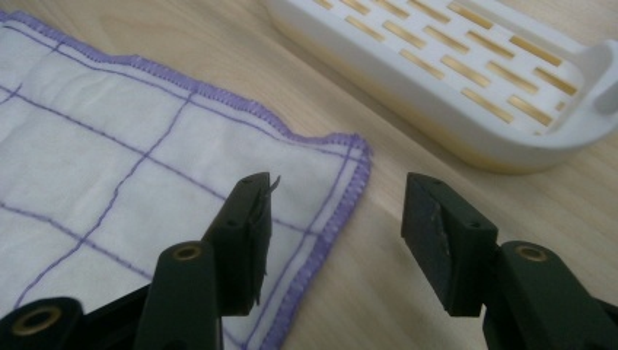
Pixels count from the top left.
The spot at pixel (x=512, y=248) lies at roughly 6.6 cm from the camera.
In the real scene, the spot at pixel (x=400, y=270) and the spot at pixel (x=165, y=123) are separated by 12.3 cm, point to point.
Along the camera's viewing axis, the spot at pixel (x=165, y=123) is 15.1 cm out.
Relative to the camera, the spot at pixel (x=400, y=270) sits at a depth of 11.8 cm.
